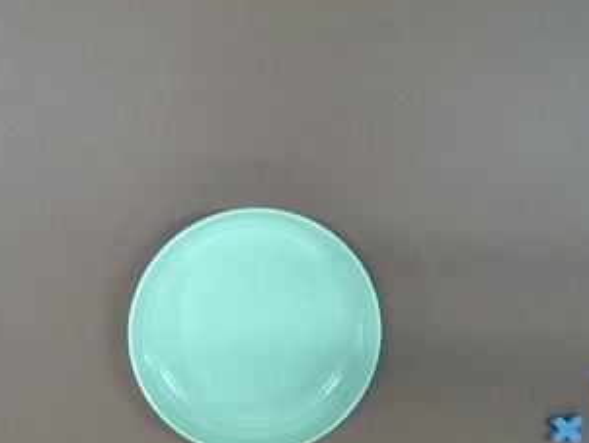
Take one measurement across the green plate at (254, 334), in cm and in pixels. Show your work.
Real size ~ 20.0 cm
Edge pixels: (127, 331), (381, 331)
Size in the image = 381 - 127 = 254 px
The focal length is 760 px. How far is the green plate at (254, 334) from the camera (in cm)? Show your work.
Distance = focal length * real size / size in the image = 760 * 20.0 / 254 = 59.8 cm
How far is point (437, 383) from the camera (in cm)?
63.4
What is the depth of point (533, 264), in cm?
62.5
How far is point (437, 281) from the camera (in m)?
0.62
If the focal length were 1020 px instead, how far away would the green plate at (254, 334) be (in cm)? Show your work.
Distance = focal length * real size / size in the image = 1020 * 20.0 / 254 = 80.3 cm
